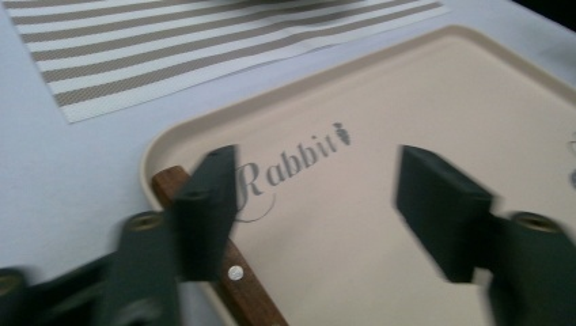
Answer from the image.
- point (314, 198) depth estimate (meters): 0.166
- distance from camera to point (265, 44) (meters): 0.253
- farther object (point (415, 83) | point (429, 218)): point (415, 83)
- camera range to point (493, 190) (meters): 0.202
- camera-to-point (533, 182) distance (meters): 0.215
